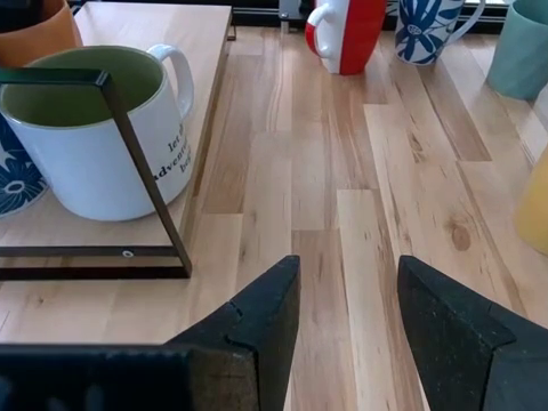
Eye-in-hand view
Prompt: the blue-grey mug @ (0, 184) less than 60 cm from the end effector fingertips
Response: yes

